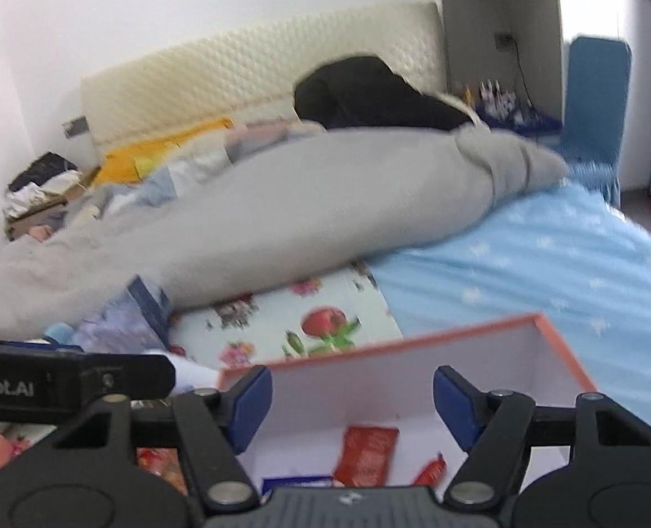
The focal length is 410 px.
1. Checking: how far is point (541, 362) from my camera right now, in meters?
0.375 meters
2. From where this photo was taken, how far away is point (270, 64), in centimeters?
175.7 centimeters
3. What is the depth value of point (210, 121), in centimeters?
183.0 centimeters
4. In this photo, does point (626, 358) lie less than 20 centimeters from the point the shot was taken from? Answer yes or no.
no
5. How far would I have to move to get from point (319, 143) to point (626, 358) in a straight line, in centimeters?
76.1 centimeters
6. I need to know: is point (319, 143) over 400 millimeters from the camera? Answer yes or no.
yes
